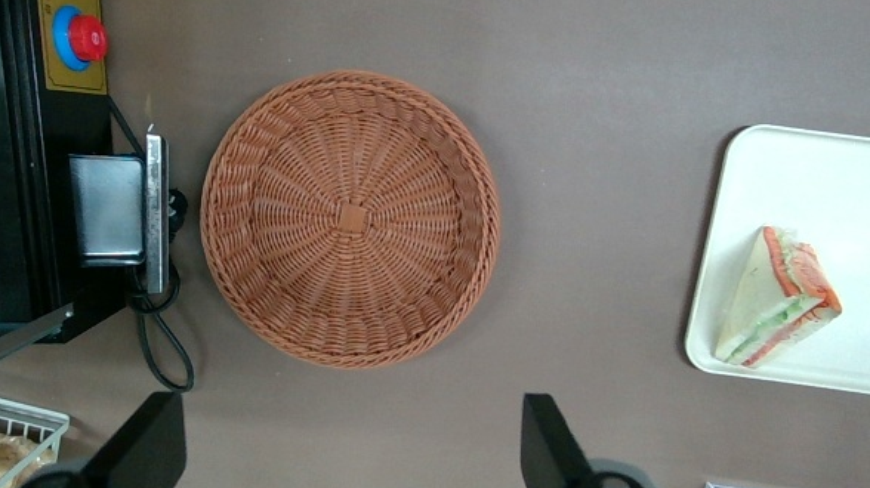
Measured against the claw, the round reddish-brown wicker basket located at [351, 219] lies left.
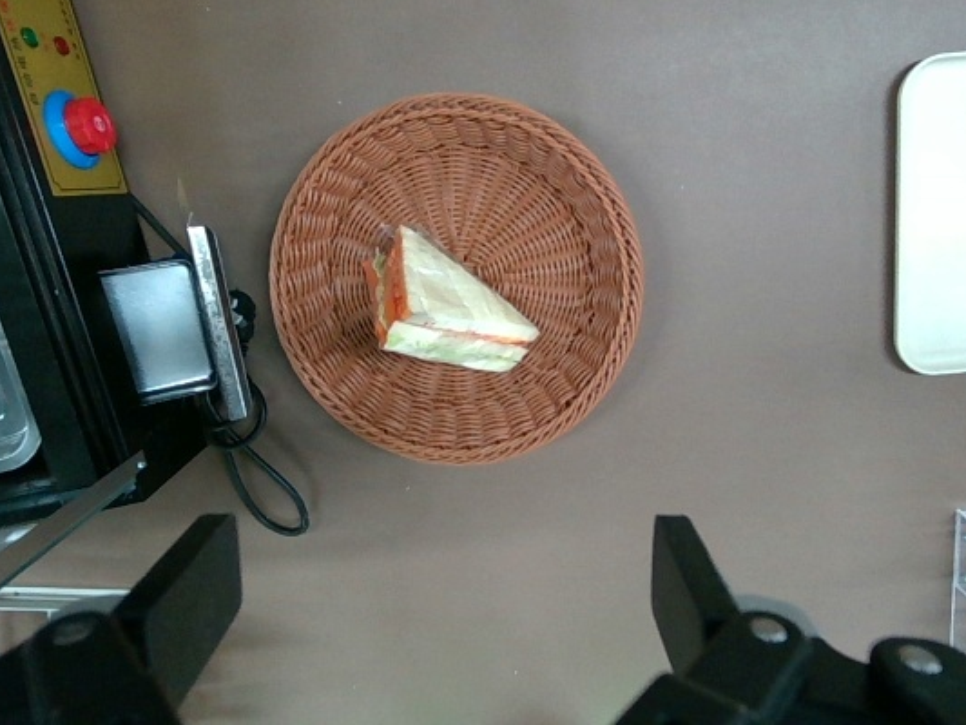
Measured against the claw, the sandwich lies left.
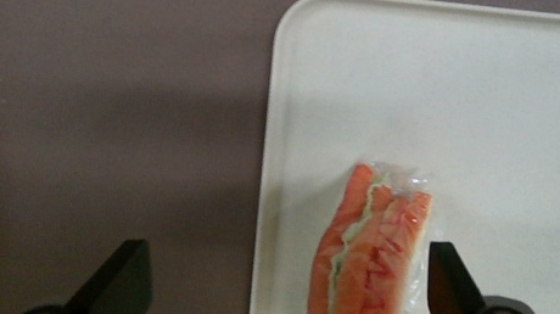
Measured against the claw, the tray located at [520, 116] lies right.
